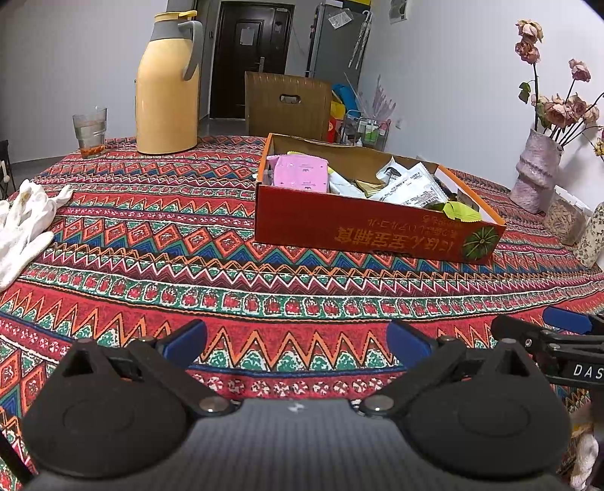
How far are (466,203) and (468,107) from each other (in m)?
1.136

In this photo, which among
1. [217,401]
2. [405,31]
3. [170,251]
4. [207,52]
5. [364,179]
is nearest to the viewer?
[217,401]

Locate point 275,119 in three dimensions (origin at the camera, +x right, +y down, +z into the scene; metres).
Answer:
(-0.095, -0.560, 1.098)

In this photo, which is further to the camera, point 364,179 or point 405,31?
point 405,31

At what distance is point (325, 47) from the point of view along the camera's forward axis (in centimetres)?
238.4

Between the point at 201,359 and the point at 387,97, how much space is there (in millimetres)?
2364

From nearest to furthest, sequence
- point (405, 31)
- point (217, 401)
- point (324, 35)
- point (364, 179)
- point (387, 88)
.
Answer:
point (217, 401) → point (364, 179) → point (405, 31) → point (387, 88) → point (324, 35)

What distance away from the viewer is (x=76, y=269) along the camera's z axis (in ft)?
0.744

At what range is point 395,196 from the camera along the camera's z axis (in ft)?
1.052

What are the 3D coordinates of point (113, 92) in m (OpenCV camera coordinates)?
(-1.818, -1.570, 2.002)

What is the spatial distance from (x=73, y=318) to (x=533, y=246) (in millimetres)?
736

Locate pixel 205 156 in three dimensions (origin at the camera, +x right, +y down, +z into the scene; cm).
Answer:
(-18.3, -18.9, 51.8)

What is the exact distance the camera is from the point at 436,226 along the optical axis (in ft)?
0.975

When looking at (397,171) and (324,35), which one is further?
(324,35)

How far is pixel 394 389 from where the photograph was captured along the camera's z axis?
0.216 feet

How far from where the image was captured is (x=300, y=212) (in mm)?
284

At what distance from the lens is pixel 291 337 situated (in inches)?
8.51

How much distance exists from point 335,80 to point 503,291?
117.91 inches

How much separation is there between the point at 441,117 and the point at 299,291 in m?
1.517

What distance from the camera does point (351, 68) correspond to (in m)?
2.541

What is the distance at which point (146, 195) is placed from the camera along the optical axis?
0.369 meters

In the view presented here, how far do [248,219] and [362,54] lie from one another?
304.1cm
